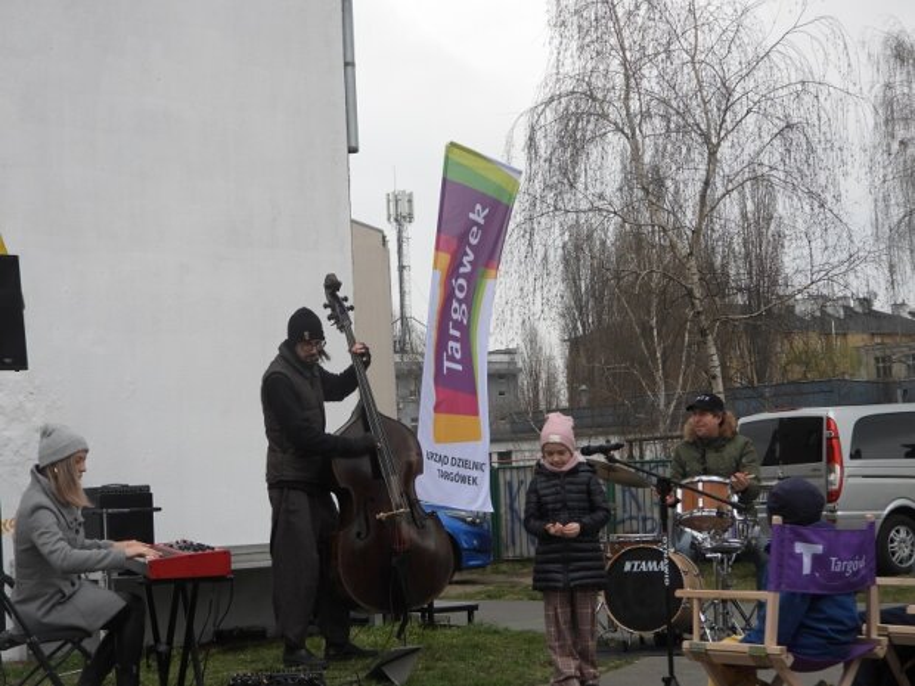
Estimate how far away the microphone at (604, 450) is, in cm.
792.6
